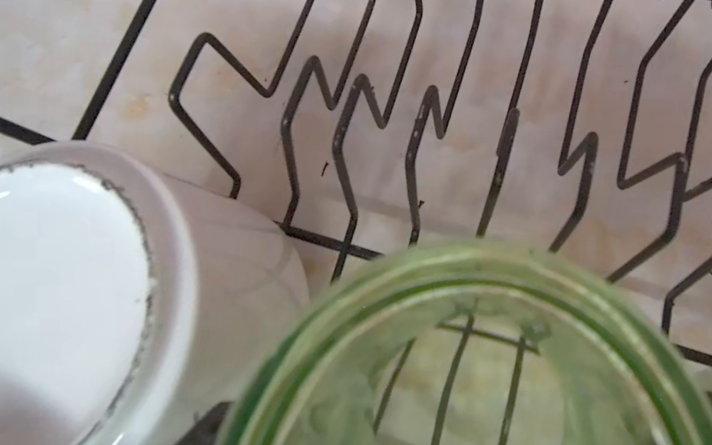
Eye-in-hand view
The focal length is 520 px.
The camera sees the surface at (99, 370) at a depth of 0.134 metres.
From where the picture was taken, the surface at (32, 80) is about 0.286 metres away.
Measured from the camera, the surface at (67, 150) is 0.149 metres away.
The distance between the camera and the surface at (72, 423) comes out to 0.134 metres.
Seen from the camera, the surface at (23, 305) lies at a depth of 0.141 metres.
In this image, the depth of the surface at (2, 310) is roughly 0.142 metres.
